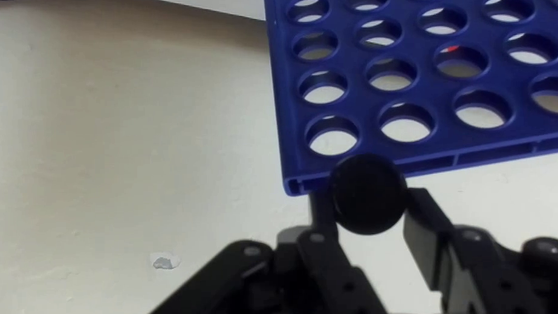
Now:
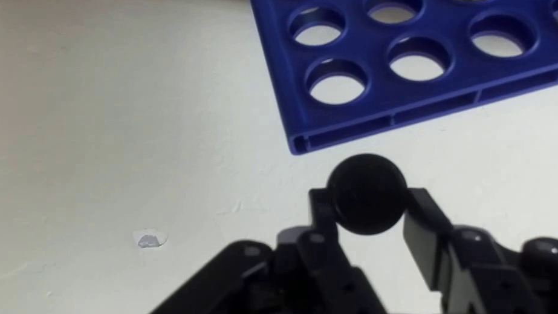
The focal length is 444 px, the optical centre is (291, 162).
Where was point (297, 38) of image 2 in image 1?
[306, 96]
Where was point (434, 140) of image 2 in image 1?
[450, 200]
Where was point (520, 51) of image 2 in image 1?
[499, 124]
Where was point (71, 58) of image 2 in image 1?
[120, 95]
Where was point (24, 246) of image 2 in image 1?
[54, 254]
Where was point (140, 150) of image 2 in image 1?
[167, 181]
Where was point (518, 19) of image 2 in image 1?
[500, 96]
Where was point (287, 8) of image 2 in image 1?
[300, 69]
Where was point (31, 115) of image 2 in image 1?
[78, 141]
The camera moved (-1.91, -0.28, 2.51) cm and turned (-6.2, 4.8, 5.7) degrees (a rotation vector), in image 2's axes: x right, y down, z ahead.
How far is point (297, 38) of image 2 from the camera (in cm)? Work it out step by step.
In image 1: (306, 96)
Lens distortion: small
Corrected for the turn = (306, 96) rotated by (6.2, -4.8, -5.7) degrees = (259, 46)
Parallax in x = 259 - 297 = -38 px
Pixels from centre = 259 - 291 = -32 px
Depth = (focal length × move right - pixels from centre × move ahead) / parallax = (444 × (-1.91) - (-32) × 2.51) / (-38) = (-848.04 - (-80.32)) / (-38) = -767.72 / (-38) = 20.2 cm
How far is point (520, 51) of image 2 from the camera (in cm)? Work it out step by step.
In image 1: (499, 124)
Lens distortion: small
Corrected for the turn = (499, 124) rotated by (6.2, -4.8, -5.7) degrees = (451, 59)
Parallax in x = 451 - 520 = -69 px
Pixels from centre = 451 - 291 = 160 px
Depth = (focal length × move right - pixels from centre × move ahead) / parallax = (444 × (-1.91) - 160 × 2.51) / (-69) = (-848.04 - 401.6) / (-69) = -1249.64 / (-69) = 18.1 cm
